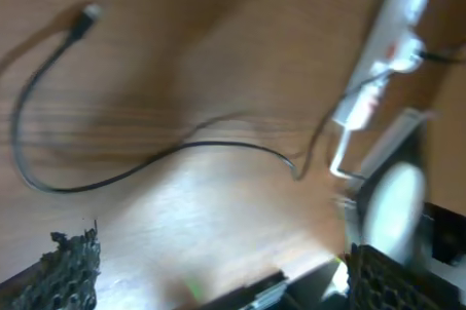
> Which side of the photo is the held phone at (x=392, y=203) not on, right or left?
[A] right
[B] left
B
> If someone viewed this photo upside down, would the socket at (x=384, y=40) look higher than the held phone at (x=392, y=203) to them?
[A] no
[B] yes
A
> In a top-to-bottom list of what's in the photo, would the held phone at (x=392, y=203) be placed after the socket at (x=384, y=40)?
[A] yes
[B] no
A
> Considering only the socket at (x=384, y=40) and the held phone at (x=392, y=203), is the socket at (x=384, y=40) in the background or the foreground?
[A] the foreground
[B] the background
B
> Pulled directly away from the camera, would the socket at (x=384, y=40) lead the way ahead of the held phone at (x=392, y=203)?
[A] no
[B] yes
B
